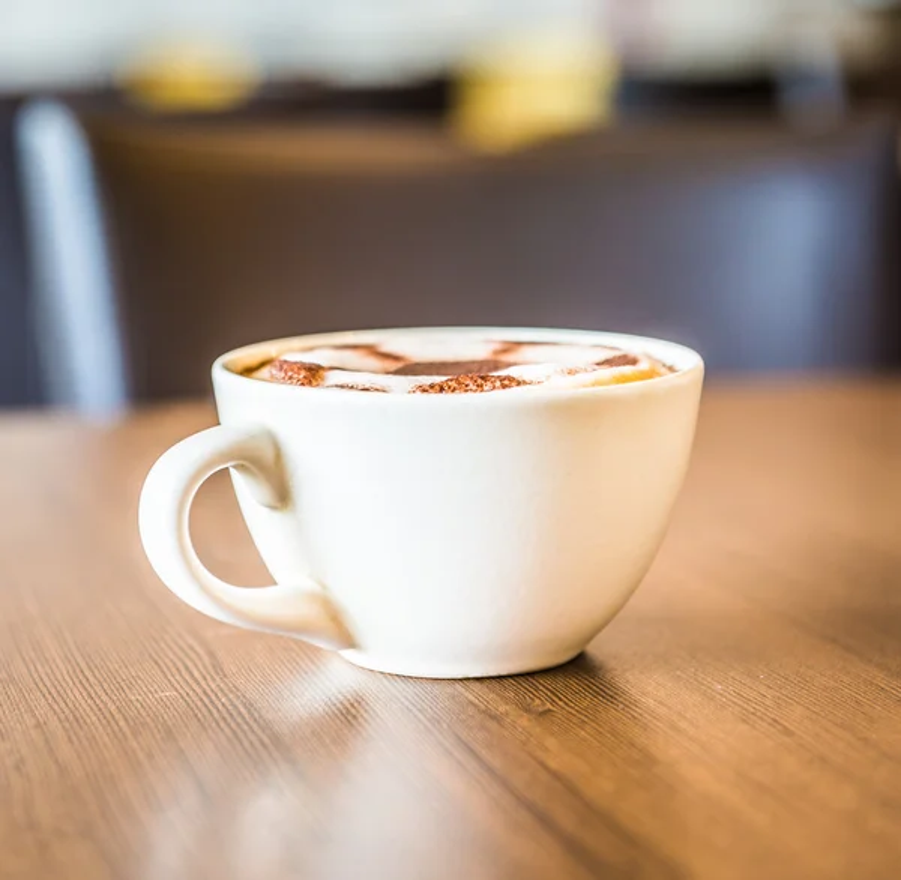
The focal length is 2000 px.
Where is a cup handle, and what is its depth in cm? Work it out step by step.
Pixel: (183, 557)
Opposite edges: (171, 449), (328, 647)
Span in the image = √((328 - 171)² + (647 - 449)²) = 253 px
Real span ≈ 5.2 cm
Distance from the camera = focal length · real span / span in the image = 2000 · 5.2 / 253 = 41.1 cm
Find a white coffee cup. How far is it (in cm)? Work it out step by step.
Pixel: (433, 509)
Opposite edges: (140, 527), (676, 491)
Span in the image = √((676 - 140)² + (527 - 491)²) = 537 px
Real span ≈ 11.2 cm
Distance from the camera = focal length · real span / span in the image = 2000 · 11.2 / 537 = 41.7 cm
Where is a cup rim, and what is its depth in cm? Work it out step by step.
Pixel: (527, 335)
Opposite edges: (212, 367), (703, 362)
Span in the image = √((703 - 212)² + (367 - 362)²) = 491 px
Real span ≈ 11.2 cm
Distance from the camera = focal length · real span / span in the image = 2000 · 11.2 / 491 = 45.6 cm
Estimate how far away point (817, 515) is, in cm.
55.9
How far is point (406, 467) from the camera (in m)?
0.405
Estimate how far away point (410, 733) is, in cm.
39.5
